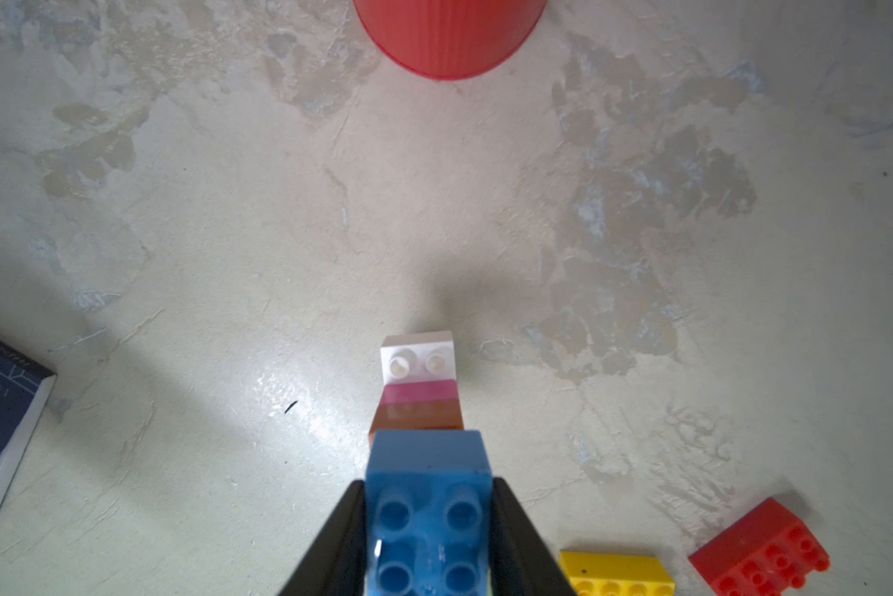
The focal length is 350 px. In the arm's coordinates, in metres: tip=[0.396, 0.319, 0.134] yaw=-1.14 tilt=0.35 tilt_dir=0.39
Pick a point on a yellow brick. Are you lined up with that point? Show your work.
Yellow brick: at (623, 586)
Spot straight below the gripper: (430, 504)
Gap right in the picture ~ 0.119 m
Gap up in the picture ~ -0.120 m
Picture right, in the arm's axes = (cos(yaw), sin(yaw)) = (cos(-1.14), sin(-1.14)) = (0.418, -0.909)
Picture up, in the arm's axes = (-sin(yaw), cos(yaw)) = (0.909, 0.418)
Move = gap right * picture right + gap up * picture up = 0.119 * (0.418, -0.909) + (-0.120) * (0.909, 0.418) = (-0.059, -0.158) m
Target = tip + move = (0.396, 0.319) + (-0.059, -0.158) = (0.337, 0.161) m
Length of the move = sqrt((-0.059)**2 + (-0.158)**2) = 0.169 m
Lined up (within 0.02 m)? 0.169 >= 0.02, so no
